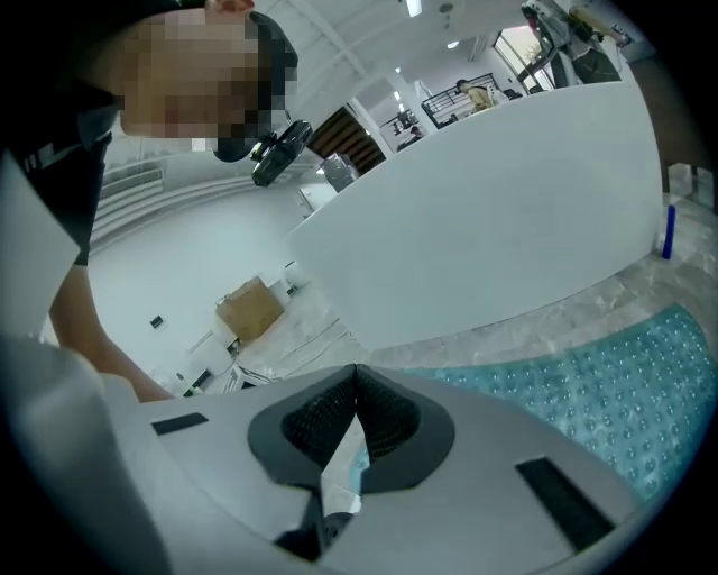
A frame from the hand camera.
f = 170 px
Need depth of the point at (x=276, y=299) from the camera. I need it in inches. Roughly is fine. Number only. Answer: 97
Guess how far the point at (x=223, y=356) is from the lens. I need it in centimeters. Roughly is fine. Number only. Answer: 168
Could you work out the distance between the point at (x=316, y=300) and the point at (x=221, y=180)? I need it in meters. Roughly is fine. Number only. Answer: 3.00
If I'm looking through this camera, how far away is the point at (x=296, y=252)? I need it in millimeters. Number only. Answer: 574
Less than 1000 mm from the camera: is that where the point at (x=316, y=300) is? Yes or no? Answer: No
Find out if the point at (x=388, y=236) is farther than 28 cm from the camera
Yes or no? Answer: Yes
